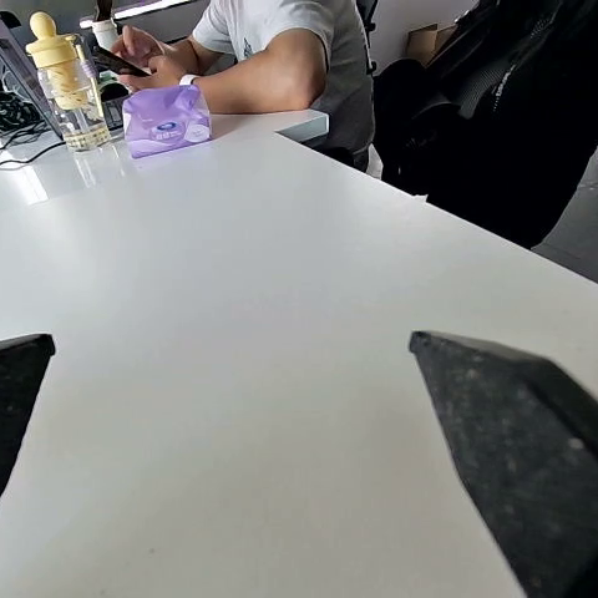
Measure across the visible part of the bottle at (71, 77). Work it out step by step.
Physical span ≈ 8.3 cm
Endpoints: (44, 89), (95, 68)
Apparent span = √((95 - 44)² + (89 - 68)²) = 55 px
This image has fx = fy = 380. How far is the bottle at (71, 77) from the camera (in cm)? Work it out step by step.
Depth = focal length × physical span / apparent span = 380 × 8.3 / 55 = 57.3 cm
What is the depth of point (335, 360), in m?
0.189
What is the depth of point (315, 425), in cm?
16.2
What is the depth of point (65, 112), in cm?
59.0
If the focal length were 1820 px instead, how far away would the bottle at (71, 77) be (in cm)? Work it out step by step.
Depth = focal length × physical span / apparent span = 1820 × 8.3 / 55 = 274.7 cm
